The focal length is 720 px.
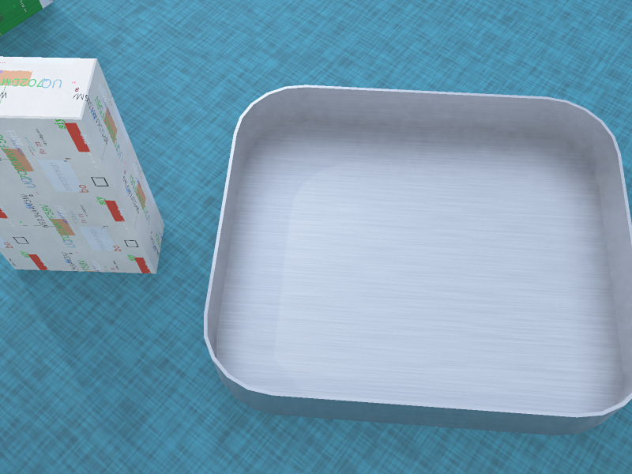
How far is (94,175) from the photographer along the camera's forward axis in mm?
373

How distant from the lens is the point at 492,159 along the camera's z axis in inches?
20.15

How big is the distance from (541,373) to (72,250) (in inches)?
11.82

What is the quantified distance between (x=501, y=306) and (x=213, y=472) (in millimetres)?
204

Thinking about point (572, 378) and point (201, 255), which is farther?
point (201, 255)

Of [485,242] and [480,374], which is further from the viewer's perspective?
[485,242]

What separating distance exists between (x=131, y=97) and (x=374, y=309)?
253 millimetres

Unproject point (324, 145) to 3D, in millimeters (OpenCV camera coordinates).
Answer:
(6, -66, 520)

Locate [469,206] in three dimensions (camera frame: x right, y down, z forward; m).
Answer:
(0.106, -0.021, 0.493)

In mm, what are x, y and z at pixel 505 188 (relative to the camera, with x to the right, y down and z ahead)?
(132, -34, 500)

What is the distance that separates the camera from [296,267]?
1.550 ft

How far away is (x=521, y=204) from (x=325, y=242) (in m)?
0.138

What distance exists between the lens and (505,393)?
16.90 inches

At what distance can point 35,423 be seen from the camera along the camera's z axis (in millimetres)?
428

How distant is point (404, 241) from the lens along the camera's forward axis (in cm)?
48.1

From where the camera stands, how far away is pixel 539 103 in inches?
19.45

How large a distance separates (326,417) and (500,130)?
0.806ft

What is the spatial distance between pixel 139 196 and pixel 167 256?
6.4 cm

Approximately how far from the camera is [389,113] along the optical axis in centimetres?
51.6

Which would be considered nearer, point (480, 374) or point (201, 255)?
point (480, 374)

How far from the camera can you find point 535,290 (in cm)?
46.2
